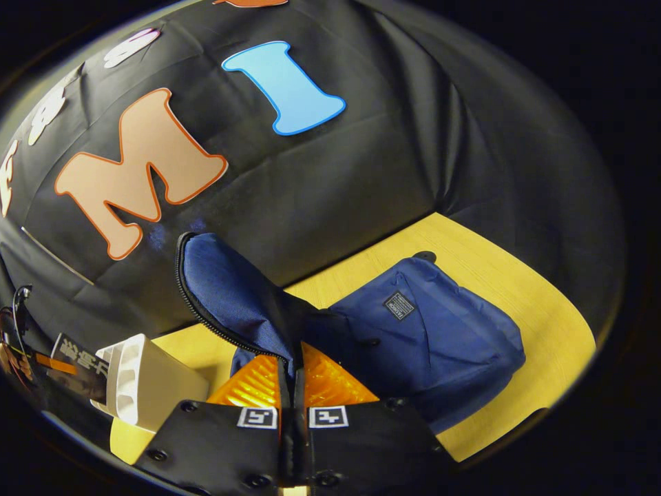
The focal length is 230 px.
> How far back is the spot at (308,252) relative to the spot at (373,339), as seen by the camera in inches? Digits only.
8.6
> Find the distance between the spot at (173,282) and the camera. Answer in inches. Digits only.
17.2
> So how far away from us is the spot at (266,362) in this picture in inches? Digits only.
4.1
